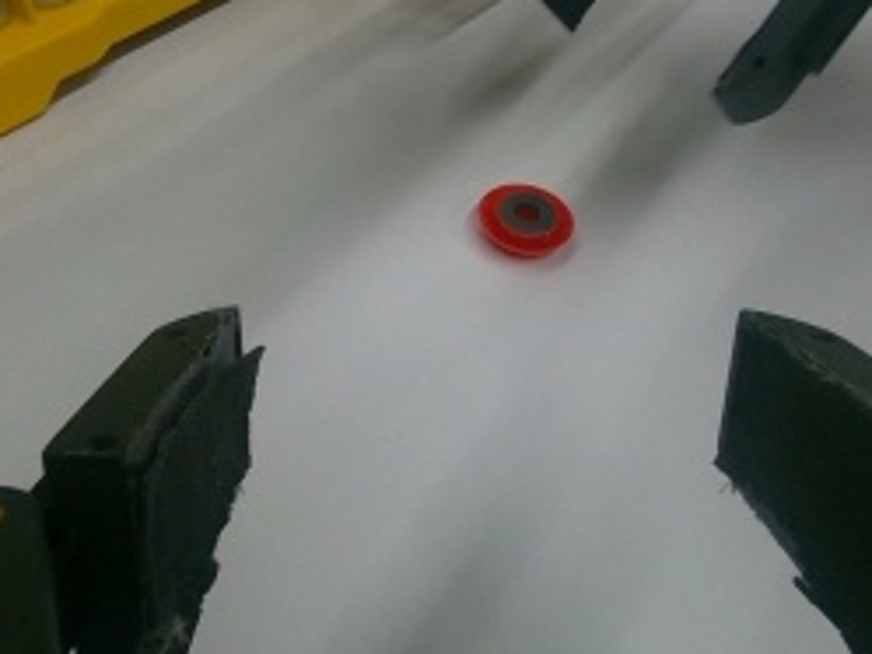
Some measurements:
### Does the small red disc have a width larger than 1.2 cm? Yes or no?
Yes

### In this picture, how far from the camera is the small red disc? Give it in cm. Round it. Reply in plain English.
I'd say 23 cm.

